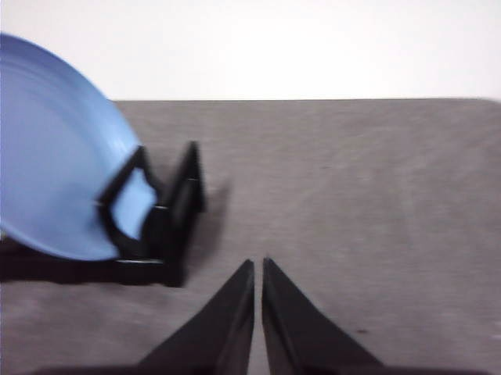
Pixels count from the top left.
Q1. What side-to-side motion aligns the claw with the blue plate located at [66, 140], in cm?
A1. left 17.6

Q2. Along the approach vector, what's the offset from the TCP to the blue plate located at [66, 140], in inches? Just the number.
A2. 8.6

